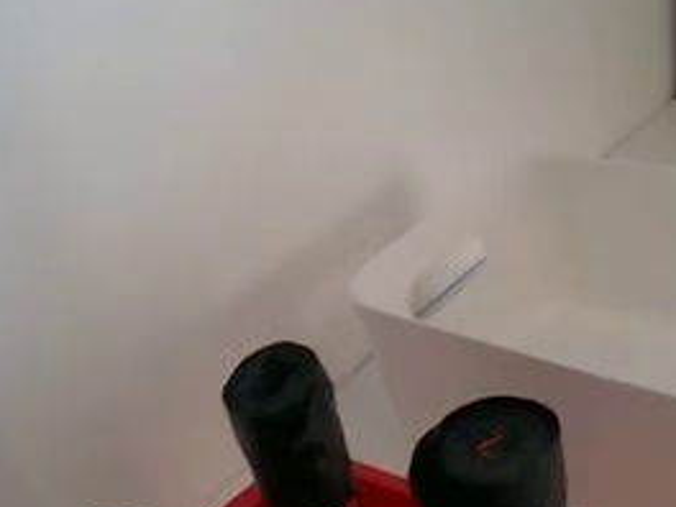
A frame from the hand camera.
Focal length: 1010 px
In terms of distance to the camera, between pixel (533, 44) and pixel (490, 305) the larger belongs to pixel (533, 44).
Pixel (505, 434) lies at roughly 35.2 cm from the camera.
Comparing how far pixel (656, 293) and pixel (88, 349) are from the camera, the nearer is pixel (88, 349).
